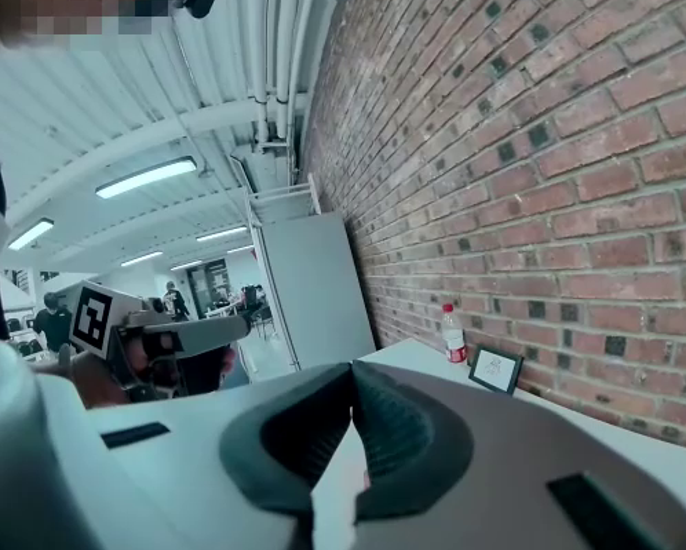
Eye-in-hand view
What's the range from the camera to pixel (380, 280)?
113.1 cm.
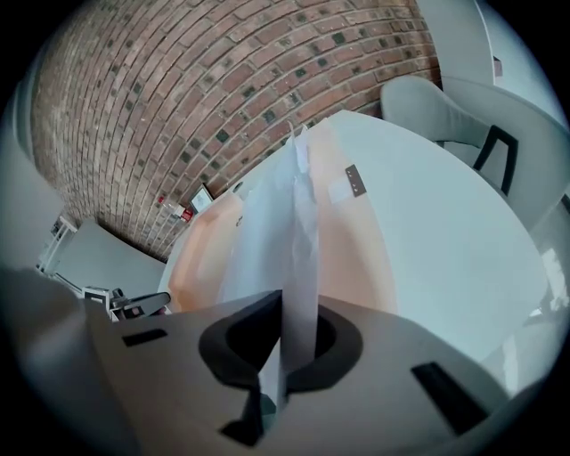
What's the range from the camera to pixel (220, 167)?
51.4 cm.
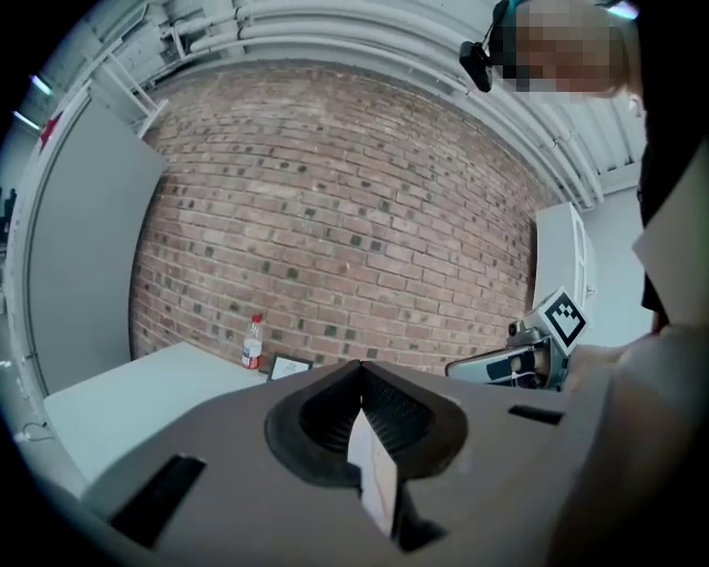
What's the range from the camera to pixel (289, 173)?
57.9 cm.
